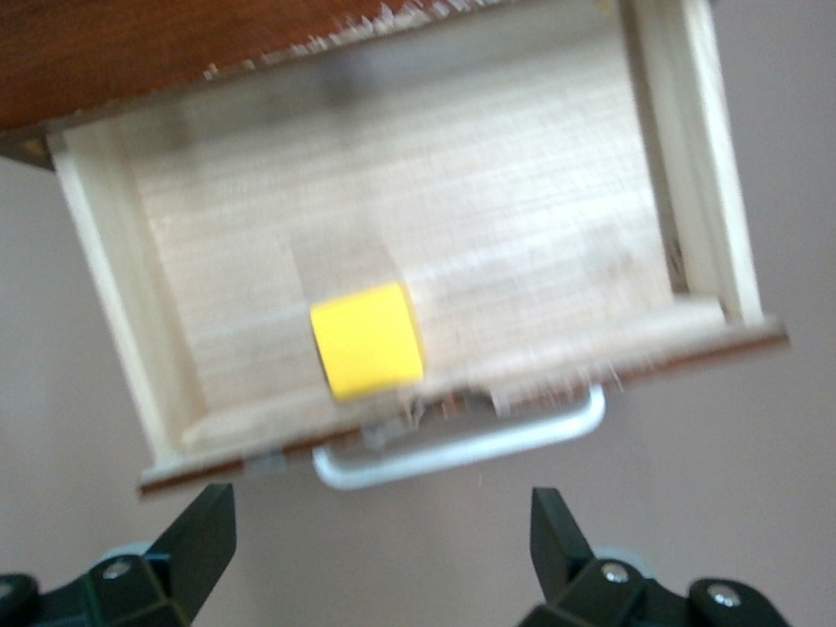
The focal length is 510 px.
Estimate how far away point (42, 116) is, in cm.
21.5
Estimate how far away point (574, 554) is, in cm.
11.4
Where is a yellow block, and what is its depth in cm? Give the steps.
Location: (367, 329)
Endpoints: (320, 355), (417, 328)
Size in the image = sqrt((417 - 320)^2 + (355 - 328)^2) = 101 px
Physical size ≈ 5.1 cm
Distance = focal length * physical size / size in the image = 510 * 5.1 / 101 = 25.8 cm
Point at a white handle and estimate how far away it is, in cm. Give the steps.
Location: (515, 436)
Endpoints: (318, 472), (603, 408)
Size in the image = sqrt((603 - 318)^2 + (472 - 408)^2) = 292 px
Physical size ≈ 16.5 cm
Distance = focal length * physical size / size in the image = 510 * 16.5 / 292 = 28.8 cm
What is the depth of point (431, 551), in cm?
42.7
